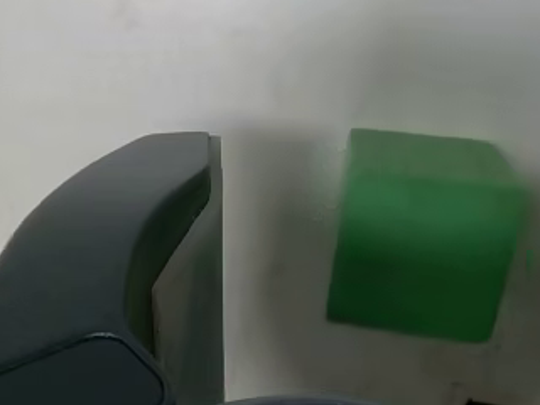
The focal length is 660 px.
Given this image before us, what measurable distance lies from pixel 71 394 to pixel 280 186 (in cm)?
13.5

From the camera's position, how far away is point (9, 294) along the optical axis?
3.22 inches

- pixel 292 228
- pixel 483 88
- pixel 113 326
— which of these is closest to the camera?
pixel 113 326

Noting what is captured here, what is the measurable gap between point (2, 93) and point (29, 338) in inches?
5.73

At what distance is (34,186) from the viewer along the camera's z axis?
211 mm

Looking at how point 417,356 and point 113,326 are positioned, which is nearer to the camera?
point 113,326

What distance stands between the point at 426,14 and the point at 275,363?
0.392 feet

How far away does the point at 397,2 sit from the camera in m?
0.18

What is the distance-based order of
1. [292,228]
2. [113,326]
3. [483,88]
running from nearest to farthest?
[113,326], [483,88], [292,228]

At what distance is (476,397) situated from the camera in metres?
0.22

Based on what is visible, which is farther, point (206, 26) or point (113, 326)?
point (206, 26)

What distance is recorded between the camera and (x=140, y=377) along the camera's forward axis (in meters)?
0.07

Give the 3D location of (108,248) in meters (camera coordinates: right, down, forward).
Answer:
(-0.022, 0.006, 0.089)

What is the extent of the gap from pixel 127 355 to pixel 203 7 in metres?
0.13

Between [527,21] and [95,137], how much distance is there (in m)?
0.12

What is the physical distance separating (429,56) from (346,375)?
105 millimetres

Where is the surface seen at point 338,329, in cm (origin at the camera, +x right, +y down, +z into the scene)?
(2.2, 4.1, 21.6)

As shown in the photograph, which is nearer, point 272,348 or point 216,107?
point 216,107

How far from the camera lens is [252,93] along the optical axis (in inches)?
7.51

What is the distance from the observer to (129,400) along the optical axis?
0.07 meters

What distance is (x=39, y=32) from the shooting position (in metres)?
0.19

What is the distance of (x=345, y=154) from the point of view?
0.633 feet

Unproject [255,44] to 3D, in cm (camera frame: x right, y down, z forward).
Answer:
(-0.4, -4.4, 18.6)
